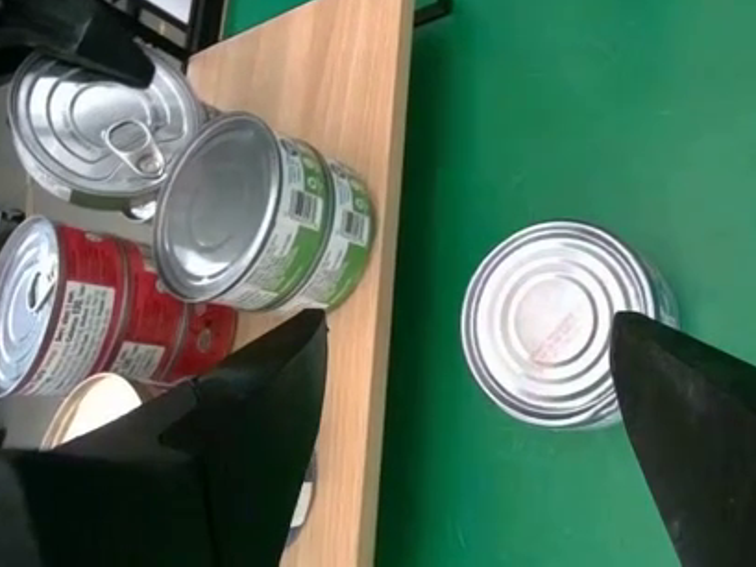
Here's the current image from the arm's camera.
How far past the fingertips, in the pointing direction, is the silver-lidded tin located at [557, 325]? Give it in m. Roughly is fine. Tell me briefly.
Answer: 0.12 m or so.
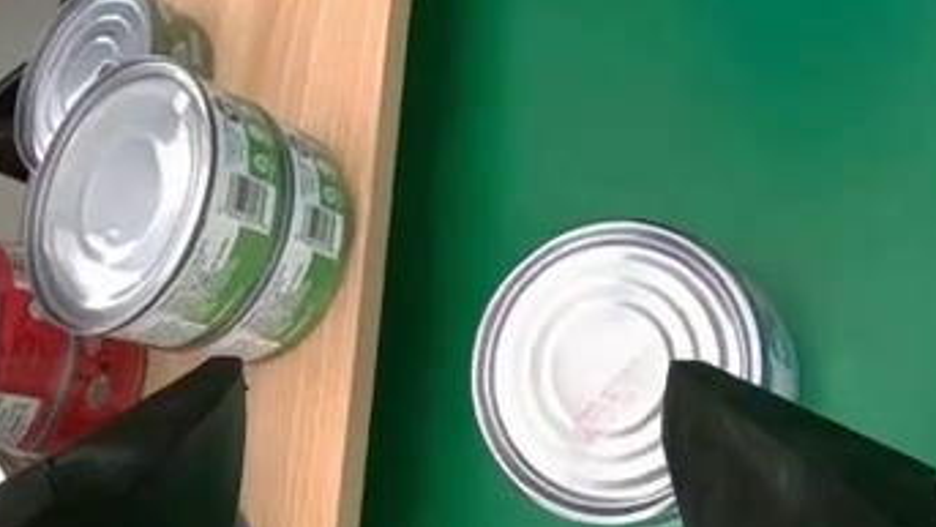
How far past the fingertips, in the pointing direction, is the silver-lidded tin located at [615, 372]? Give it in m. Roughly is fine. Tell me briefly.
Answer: 0.12 m or so.
